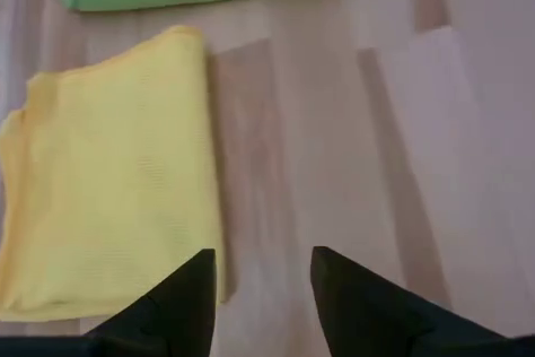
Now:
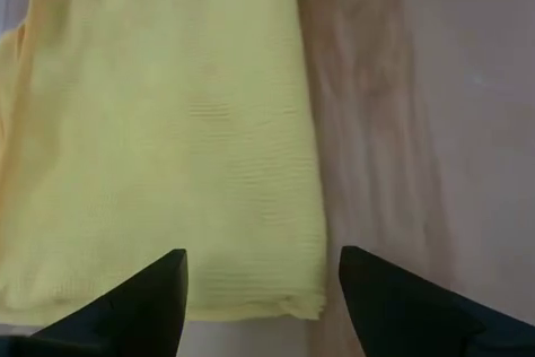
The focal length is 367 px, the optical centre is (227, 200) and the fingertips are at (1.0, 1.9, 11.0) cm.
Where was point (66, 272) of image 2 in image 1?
[60, 282]
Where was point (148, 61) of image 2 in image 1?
[111, 136]
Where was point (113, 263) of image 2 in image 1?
[91, 275]
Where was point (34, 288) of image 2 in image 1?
[39, 294]
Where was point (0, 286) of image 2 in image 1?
[17, 293]
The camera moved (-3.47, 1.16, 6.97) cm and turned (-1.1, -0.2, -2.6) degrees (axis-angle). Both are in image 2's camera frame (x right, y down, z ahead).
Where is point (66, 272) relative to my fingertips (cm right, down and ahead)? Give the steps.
In image 1: (60, 282)
Lens distortion: small
With the camera's turn undone = (60, 282) rotated by (1.1, 0.2, 2.6) degrees = (59, 267)
Shift in x = 59 − 66 = -7 px, too small to triangulate
Estimated depth ≈ 13.8 cm
Right of the camera = (x − centre x) × depth / focal length = (66 − 227) × 13.8 / 367 = -6.1 cm
Down from the camera = (y − centre y) × depth / focal length = (272 − 200) × 13.8 / 367 = 2.7 cm
From the fingertips = (right, down, depth) − fingertips = (-6.1, 2.7, 13.8) − (1.0, 1.9, 11.0) = (-7.1, 0.8, 2.8) cm
Between the fingers? no
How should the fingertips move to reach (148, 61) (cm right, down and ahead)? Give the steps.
In image 1: (111, 136)
Lens distortion: small
With the camera's turn undone = (111, 136) rotated by (1.1, 0.2, 2.6) degrees = (115, 124)
Shift in y = 124 − 61 = 63 px
Pixels from centre = 124 − 200 = -76 px
Depth = (focal length × move down − pixels from centre × move ahead) / shift = (367 × 1.16 − (-76) × 6.97) / 63 = (425.72 − (-529.72)) / 63 = 955.44 / 63 = 15.2 cm
Right of the camera = (x − centre x) × depth / focal length = (148 − 227) × 15.2 / 367 = -3.3 cm
Down from the camera = (y − centre y) × depth / focal length = (61 − 200) × 15.2 / 367 = -5.8 cm
From the fingertips = (right, down, depth) − fingertips = (-3.3, -5.8, 15.2) − (1.0, 1.9, 11.0) = (-4.3, -7.7, 4.2) cm
Between the fingers? no
